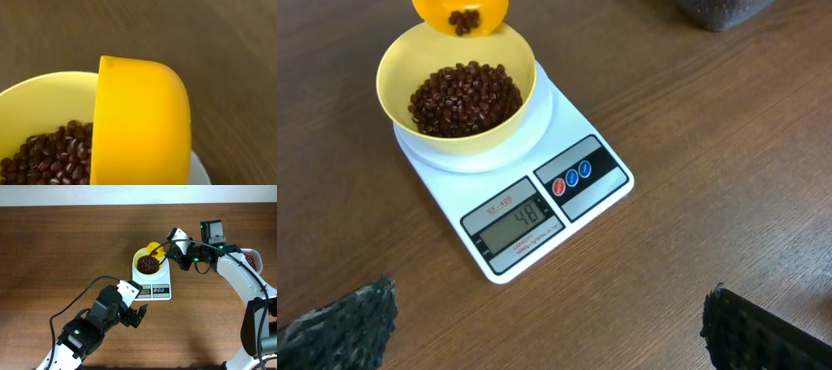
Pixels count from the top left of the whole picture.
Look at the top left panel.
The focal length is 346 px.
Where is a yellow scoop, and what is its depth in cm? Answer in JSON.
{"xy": [142, 150], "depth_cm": 11.2}
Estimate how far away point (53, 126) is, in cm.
22.7
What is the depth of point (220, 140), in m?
0.27
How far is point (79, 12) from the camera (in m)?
0.35
